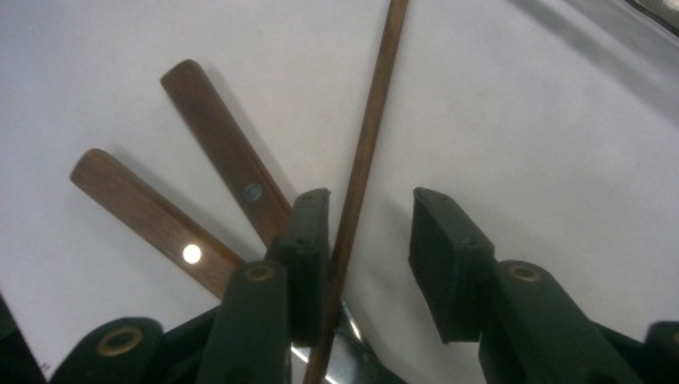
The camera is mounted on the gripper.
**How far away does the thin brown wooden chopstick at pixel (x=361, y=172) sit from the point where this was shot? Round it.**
about 13 centimetres

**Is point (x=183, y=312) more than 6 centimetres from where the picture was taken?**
yep

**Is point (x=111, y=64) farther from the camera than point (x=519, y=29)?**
yep

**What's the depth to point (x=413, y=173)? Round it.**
about 12 centimetres

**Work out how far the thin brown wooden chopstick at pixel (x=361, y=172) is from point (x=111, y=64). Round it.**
about 12 centimetres

